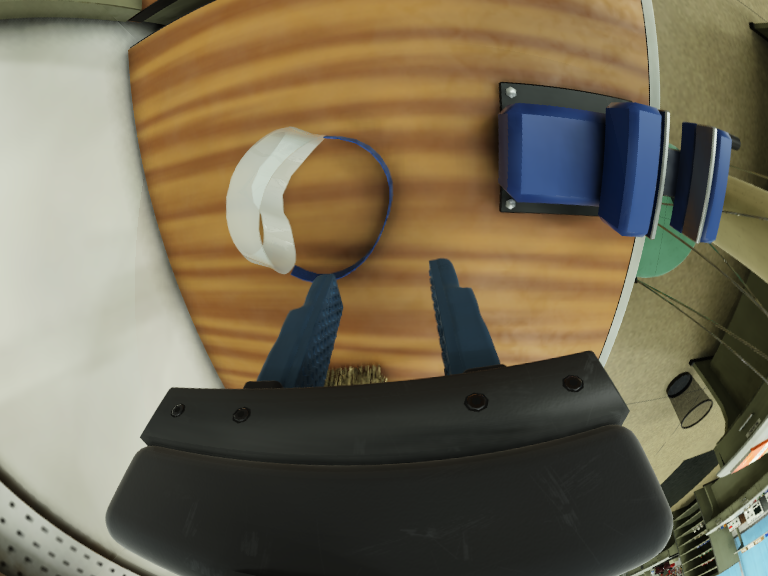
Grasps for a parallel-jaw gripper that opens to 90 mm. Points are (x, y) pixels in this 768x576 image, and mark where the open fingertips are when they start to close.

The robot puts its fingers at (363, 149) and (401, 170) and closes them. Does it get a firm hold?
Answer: No

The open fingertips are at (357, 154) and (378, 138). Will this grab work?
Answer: Yes

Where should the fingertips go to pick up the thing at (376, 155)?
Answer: [[374, 169], [395, 157]]

